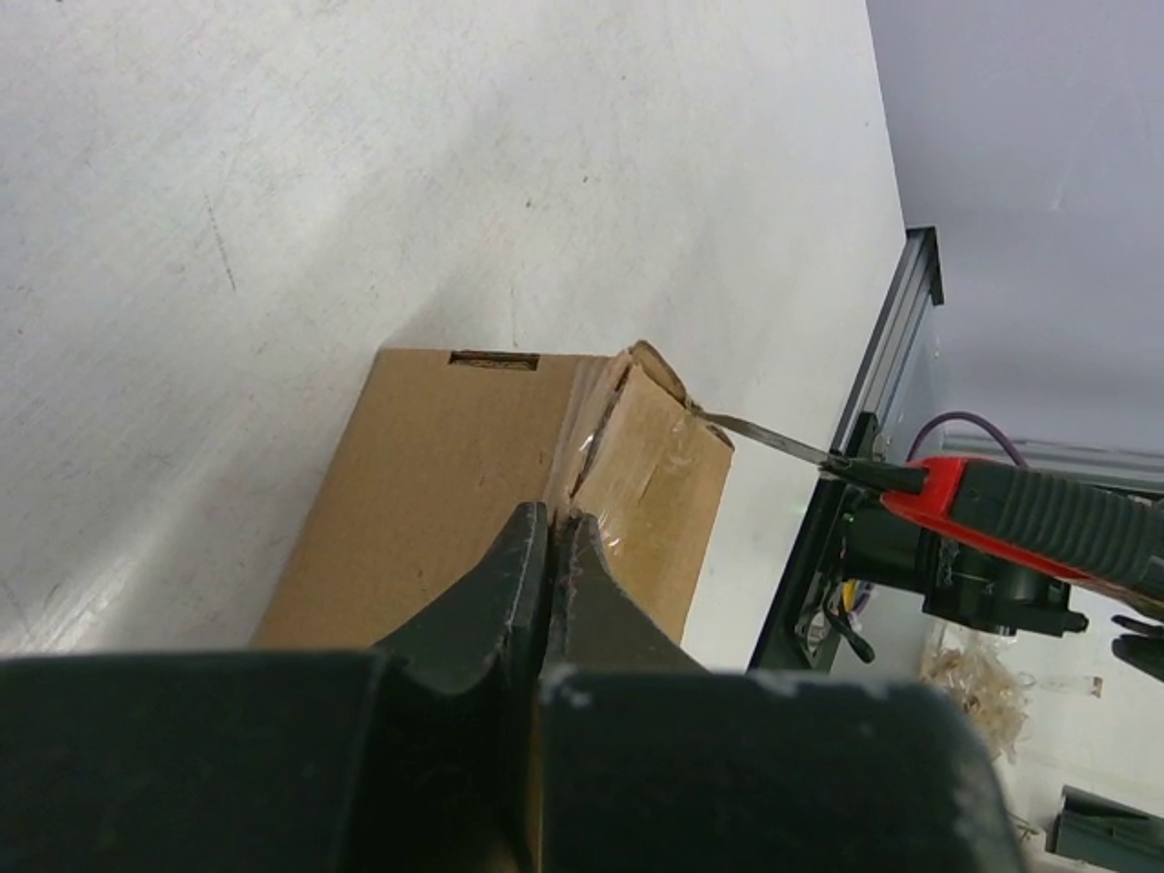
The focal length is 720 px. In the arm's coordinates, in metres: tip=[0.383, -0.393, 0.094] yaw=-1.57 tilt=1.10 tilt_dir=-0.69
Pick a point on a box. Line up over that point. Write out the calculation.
Box: at (459, 435)
Spot straight below the gripper: (489, 513)
Gap right in the image ≈ 0.003 m
Gap up in the image ≈ 0.016 m
Image right, in the arm's axes = (cos(yaw), sin(yaw)) = (cos(-1.57), sin(-1.57)) = (0.001, -1.000)
Image up, in the arm's axes = (-sin(yaw), cos(yaw)) = (1.000, 0.001)
Move = gap right · image right + gap up · image up = 0.003 · (0.001, -1.000) + 0.016 · (1.000, 0.001) = (0.016, -0.003) m
Goal = tip + move = (0.383, -0.393) + (0.016, -0.003) = (0.399, -0.396) m
Length of the move = √(0.016² + (-0.003)²) = 0.016 m
Already lined up (within 0.02 m)? 0.016 < 0.02, so yes
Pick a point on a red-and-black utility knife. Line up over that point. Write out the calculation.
Red-and-black utility knife: at (1084, 535)
Spot straight below the gripper: (489, 513)
Gap right in the image ≈ 0.058 m
Gap up in the image ≈ 0.001 m
Image right, in the arm's axes = (cos(yaw), sin(yaw)) = (cos(-1.57), sin(-1.57)) = (0.001, -1.000)
Image up, in the arm's axes = (-sin(yaw), cos(yaw)) = (1.000, 0.001)
Move = gap right · image right + gap up · image up = 0.058 · (0.001, -1.000) + 0.001 · (1.000, 0.001) = (0.001, -0.058) m
Goal = tip + move = (0.383, -0.393) + (0.001, -0.058) = (0.384, -0.451) m
Length of the move = √(0.001² + (-0.058)²) = 0.058 m
Already lined up (within 0.02 m)? 0.058 ≥ 0.02, so no
